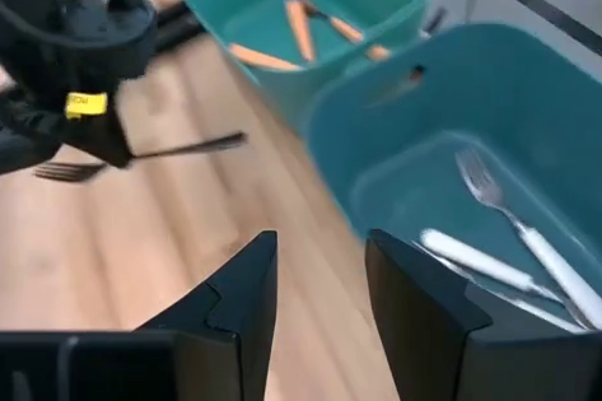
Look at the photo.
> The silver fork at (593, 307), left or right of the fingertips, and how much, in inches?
Something like 8.3 in right.
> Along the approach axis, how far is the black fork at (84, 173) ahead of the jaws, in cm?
I'd say 35.1 cm.
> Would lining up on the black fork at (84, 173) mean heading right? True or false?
false
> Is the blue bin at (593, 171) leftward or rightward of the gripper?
For the blue bin at (593, 171), it's right.
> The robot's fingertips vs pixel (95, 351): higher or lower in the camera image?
The robot's fingertips are higher in the camera image.
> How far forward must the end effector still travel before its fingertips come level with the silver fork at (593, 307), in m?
Something like 0.147 m.
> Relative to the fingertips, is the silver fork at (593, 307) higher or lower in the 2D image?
In the 2D image, the silver fork at (593, 307) appears lower than the fingertips.
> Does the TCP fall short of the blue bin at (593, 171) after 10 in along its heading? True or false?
false
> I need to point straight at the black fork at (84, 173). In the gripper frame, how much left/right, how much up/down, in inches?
It's 9.7 in left and 4.4 in down in the gripper's frame.
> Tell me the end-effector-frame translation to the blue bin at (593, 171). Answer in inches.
The fingertips will meet the blue bin at (593, 171) after a gripper-frame move of 8.2 in right, 1.8 in down and 7.0 in forward.
